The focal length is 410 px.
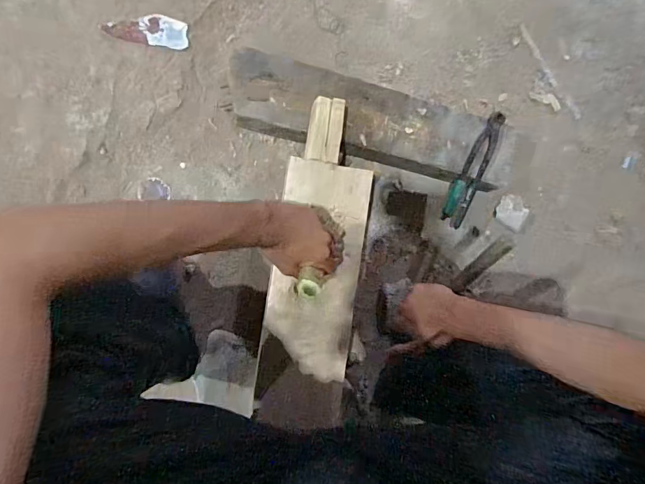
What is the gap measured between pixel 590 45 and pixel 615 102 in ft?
0.454

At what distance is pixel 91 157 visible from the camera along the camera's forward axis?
688 mm

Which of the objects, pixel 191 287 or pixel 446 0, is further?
pixel 446 0

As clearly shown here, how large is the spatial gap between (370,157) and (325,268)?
0.292 metres

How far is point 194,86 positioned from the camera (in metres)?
0.724

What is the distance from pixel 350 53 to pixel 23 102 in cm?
57.6

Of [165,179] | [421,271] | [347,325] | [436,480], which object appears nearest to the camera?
[436,480]

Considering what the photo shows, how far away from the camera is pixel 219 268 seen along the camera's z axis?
2.387 ft

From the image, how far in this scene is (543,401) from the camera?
0.440m

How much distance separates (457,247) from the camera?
811 mm

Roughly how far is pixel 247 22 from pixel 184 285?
49.2 cm

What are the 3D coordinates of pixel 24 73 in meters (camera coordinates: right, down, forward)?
(-0.497, -0.280, 0.673)

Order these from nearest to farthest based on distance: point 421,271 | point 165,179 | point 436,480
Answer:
point 436,480 → point 165,179 → point 421,271

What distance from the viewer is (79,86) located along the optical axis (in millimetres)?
686

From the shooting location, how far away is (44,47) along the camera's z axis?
685 mm

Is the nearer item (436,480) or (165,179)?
(436,480)

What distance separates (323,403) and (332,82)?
1.711 ft

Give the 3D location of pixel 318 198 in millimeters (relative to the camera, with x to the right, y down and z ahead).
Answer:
(-7, -68, 644)

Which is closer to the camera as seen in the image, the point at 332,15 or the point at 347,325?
the point at 347,325

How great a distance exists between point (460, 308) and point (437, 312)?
0.112ft

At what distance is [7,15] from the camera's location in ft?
2.226

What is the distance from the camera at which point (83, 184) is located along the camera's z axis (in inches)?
27.02

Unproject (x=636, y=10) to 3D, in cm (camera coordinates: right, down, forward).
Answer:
(68.7, -50.5, 89.7)
